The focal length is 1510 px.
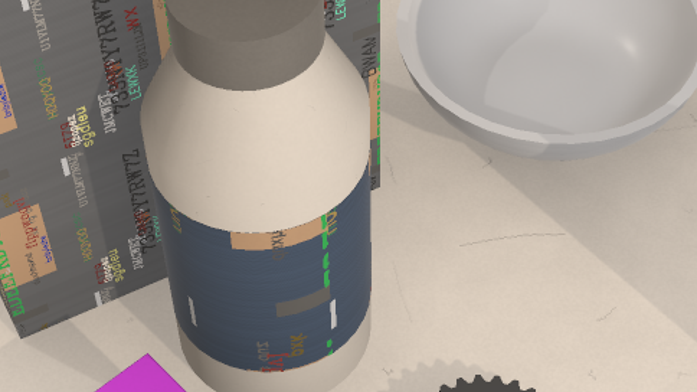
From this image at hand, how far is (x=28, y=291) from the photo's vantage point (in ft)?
1.163

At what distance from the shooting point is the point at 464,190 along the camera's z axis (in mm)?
394

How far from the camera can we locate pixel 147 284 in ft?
1.231

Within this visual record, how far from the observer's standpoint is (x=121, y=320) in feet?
1.214

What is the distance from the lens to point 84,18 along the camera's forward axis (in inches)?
11.91

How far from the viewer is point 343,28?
13.52 inches

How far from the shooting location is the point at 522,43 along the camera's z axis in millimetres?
422
